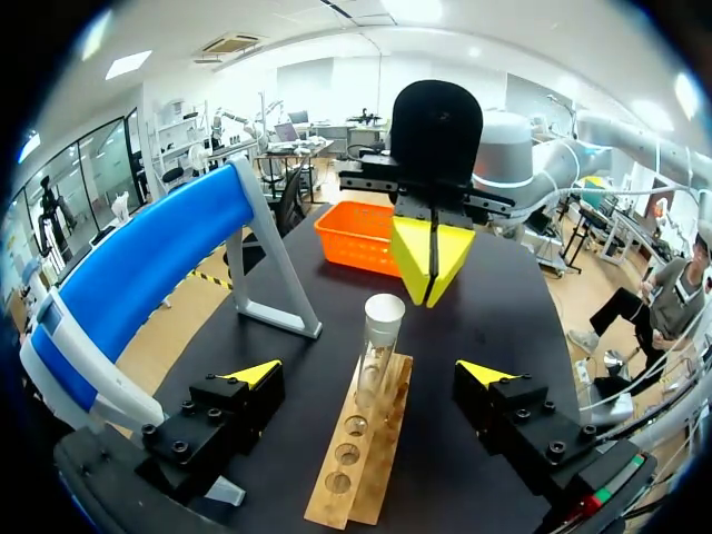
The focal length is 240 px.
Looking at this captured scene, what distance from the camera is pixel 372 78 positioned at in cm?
366.2

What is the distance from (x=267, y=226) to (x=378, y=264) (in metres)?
0.260

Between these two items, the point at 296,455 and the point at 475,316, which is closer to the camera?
the point at 296,455

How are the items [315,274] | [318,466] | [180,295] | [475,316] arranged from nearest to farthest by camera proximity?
[318,466]
[475,316]
[315,274]
[180,295]

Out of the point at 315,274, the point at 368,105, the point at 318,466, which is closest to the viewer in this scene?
the point at 318,466

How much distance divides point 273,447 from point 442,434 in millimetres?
216

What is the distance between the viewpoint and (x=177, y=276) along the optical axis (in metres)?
0.149

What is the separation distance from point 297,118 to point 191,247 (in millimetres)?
5925

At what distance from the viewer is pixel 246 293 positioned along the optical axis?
1.213 feet

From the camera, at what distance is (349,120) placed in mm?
3640

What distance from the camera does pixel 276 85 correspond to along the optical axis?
424.5 cm

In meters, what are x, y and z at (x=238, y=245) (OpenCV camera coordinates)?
(-0.178, -0.046, 0.293)

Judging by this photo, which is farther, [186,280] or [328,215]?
[186,280]

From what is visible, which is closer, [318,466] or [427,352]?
[318,466]

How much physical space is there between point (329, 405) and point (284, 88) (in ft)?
22.029

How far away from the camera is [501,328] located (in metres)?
0.380

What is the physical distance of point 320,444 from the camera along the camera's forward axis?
0.235 meters

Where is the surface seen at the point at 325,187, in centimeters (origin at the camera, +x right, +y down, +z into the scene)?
(-56.2, -124.6, 303.8)

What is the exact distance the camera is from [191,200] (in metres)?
0.157

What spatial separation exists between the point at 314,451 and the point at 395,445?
0.099 metres

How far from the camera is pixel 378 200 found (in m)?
2.715

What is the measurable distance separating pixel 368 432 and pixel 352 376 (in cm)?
13.3

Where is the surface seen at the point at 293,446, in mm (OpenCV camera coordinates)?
(-91, 209, 228)
